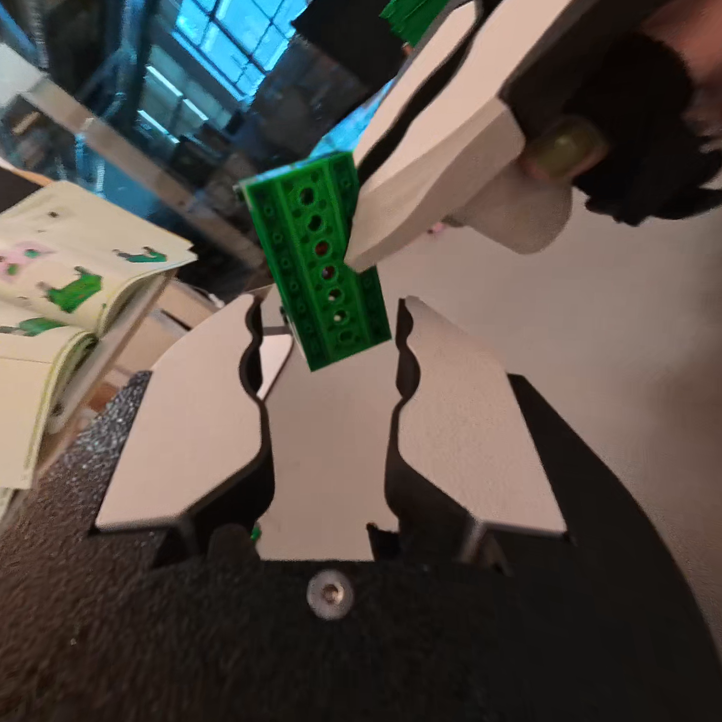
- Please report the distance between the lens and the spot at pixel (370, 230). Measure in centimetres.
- approx. 11 cm
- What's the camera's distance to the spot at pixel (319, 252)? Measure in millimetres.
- approx. 115 mm
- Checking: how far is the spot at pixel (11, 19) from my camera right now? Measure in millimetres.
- approx. 2487 mm
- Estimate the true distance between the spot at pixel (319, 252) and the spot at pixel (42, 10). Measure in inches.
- approx. 189 in
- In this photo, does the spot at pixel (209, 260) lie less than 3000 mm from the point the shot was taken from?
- no
